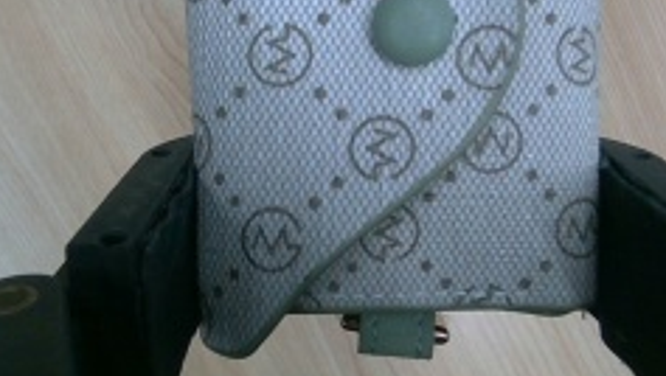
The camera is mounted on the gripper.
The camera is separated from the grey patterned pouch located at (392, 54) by 78 mm.
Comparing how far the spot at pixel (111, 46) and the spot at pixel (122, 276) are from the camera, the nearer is the spot at pixel (122, 276).
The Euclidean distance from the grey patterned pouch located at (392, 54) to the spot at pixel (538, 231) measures 31 mm.
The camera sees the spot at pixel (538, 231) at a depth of 83 mm.
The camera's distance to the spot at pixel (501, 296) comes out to 85 mm.
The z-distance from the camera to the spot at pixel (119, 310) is 69 mm.
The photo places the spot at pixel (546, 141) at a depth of 81 mm.
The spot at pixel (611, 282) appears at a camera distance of 85 mm.
